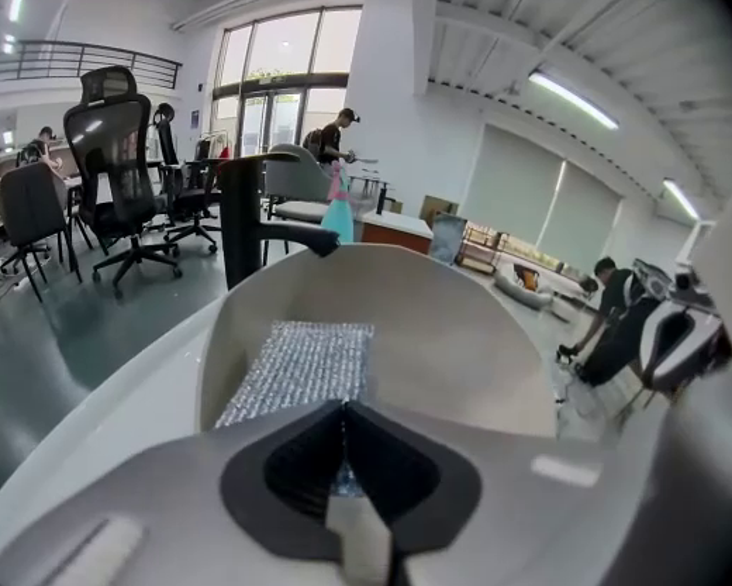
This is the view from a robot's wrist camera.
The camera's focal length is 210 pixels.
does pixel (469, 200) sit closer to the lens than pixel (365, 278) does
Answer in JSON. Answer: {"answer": false}
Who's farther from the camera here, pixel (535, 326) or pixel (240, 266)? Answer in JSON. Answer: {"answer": "pixel (535, 326)"}
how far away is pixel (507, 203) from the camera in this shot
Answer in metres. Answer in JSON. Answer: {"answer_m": 3.43}
